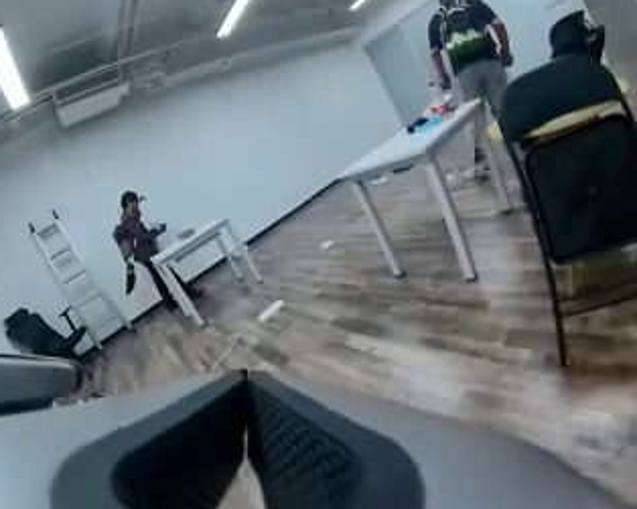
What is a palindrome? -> A palindrome is a word or phrase that reads the same forwards and backwards, such as "level".
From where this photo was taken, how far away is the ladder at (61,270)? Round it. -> 3.1 metres
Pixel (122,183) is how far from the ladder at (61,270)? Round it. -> 1.5 metres
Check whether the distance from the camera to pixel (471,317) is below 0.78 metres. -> nope
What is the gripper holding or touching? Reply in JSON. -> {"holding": null, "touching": null}
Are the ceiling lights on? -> Yes, they're lit.
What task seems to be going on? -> No clear task is visible; the gripper is empty while two people stand in the room.
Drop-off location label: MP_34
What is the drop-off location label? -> It's MP_34.
